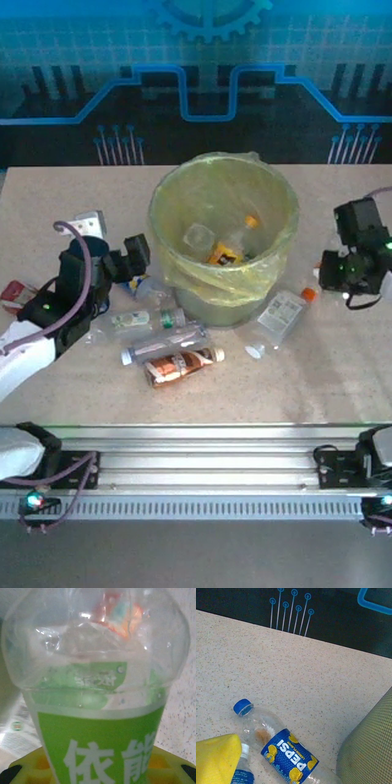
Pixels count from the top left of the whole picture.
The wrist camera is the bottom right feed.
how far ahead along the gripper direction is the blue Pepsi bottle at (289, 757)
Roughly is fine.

around 10 cm

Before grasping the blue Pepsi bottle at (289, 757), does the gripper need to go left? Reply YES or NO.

YES

